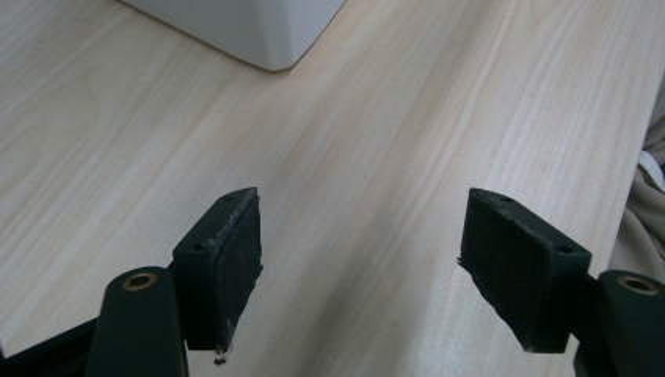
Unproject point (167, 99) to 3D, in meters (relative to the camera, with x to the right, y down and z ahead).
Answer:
(-0.080, -0.043, 0.164)

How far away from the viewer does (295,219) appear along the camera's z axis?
148 millimetres

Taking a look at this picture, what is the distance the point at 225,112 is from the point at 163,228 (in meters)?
0.060

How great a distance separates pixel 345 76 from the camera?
0.560 feet

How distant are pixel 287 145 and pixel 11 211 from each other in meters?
0.122

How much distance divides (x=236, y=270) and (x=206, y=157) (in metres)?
0.093

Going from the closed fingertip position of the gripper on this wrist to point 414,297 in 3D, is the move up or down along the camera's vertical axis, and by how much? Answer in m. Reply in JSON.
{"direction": "down", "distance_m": 0.037}

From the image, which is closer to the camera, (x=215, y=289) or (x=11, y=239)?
(x=215, y=289)

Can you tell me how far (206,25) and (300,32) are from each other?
46 mm

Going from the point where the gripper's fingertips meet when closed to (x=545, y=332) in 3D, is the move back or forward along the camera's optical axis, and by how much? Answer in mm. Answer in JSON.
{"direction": "back", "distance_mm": 41}

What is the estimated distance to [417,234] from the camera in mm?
147

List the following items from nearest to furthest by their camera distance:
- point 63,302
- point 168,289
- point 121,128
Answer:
1. point 168,289
2. point 63,302
3. point 121,128

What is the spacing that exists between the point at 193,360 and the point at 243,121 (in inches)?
4.00

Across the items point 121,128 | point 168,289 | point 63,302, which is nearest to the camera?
point 168,289

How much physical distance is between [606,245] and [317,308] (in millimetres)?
128

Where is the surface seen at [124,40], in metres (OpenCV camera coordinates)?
(-0.108, -0.077, 0.174)

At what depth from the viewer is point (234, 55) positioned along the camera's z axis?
16.9cm

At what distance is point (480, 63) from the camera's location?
175 millimetres

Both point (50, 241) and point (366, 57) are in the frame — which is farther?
point (366, 57)

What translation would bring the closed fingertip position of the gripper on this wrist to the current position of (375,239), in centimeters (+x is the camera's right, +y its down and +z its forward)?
(0.9, 1.4, 3.3)

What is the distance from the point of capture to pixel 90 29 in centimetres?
17.6

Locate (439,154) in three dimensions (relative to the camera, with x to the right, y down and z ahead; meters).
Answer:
(0.050, -0.016, 0.159)

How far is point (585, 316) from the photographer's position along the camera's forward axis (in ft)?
0.220

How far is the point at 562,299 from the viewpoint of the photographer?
0.070 metres

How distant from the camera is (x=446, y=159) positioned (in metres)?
0.158

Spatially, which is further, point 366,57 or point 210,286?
point 366,57

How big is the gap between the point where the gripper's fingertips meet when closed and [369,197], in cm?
3.9
